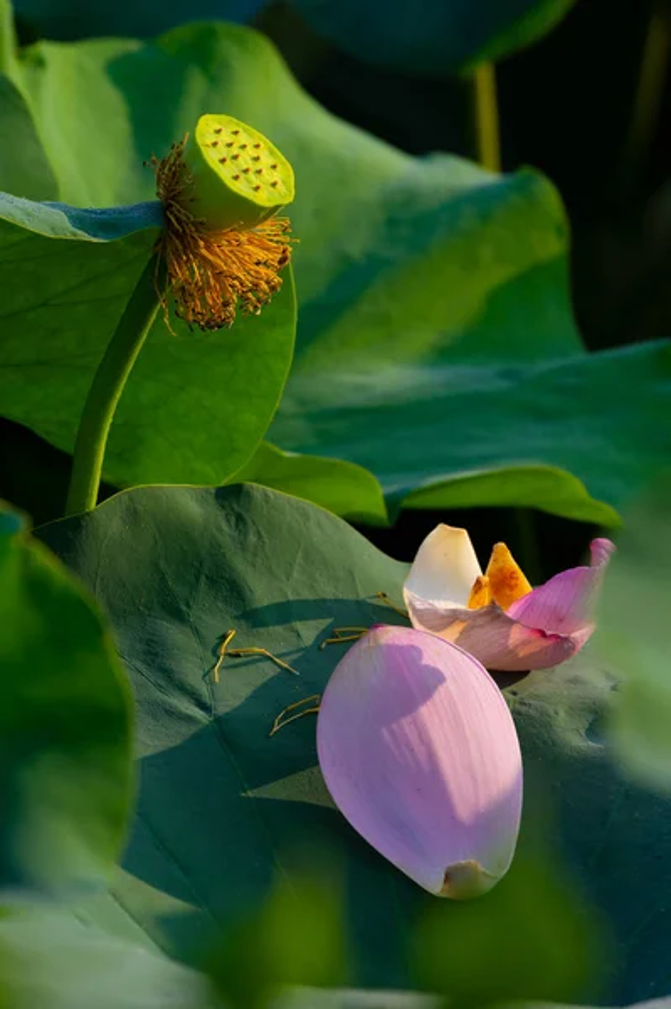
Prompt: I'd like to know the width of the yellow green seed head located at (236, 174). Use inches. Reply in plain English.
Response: The width of the yellow green seed head located at (236, 174) is 1.5in.

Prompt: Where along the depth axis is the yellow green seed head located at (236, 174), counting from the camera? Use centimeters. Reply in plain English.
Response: Along the camera's viewing axis, the yellow green seed head located at (236, 174) is 71.3cm out.

